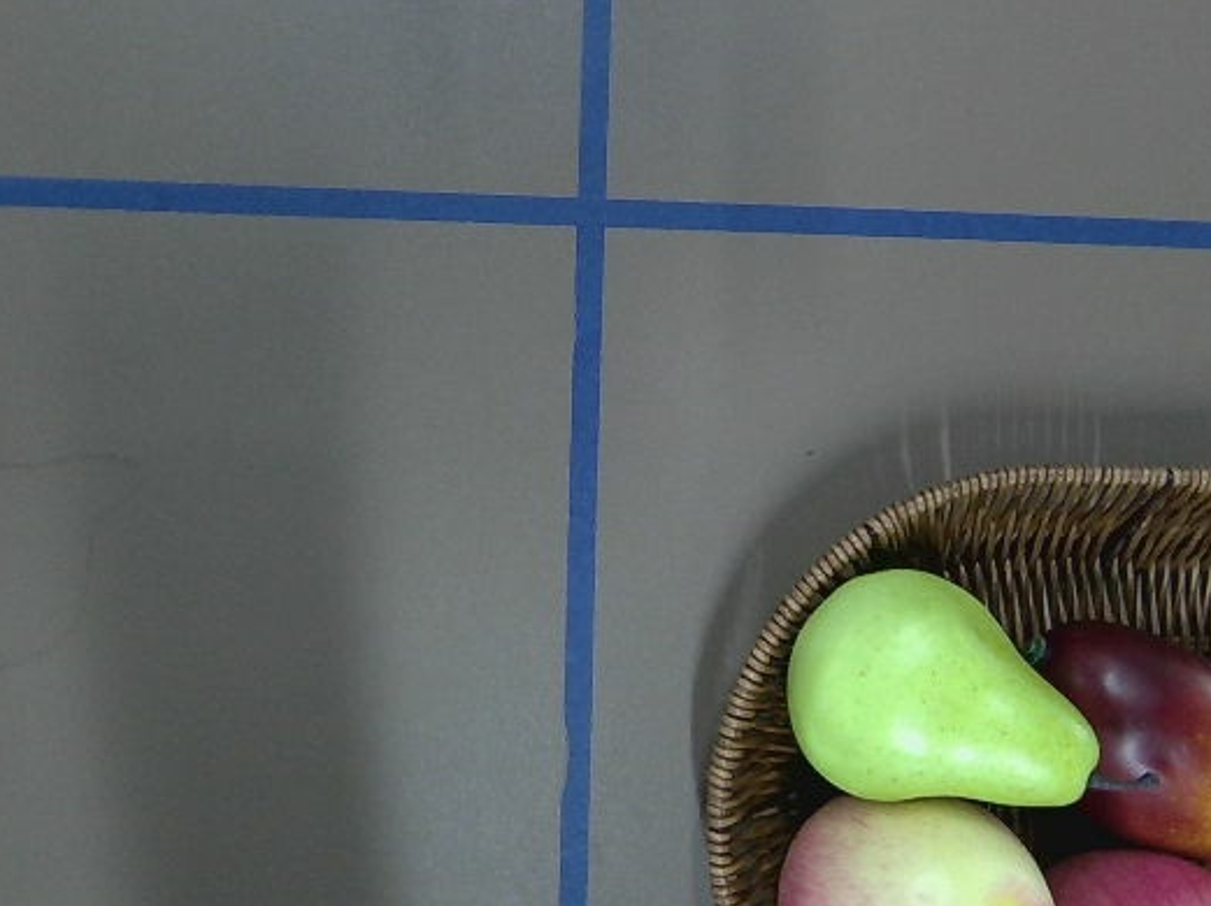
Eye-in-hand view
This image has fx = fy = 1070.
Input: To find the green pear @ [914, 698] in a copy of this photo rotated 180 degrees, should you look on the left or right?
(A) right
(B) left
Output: B
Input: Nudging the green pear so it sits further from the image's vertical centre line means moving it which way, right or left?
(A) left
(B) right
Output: B
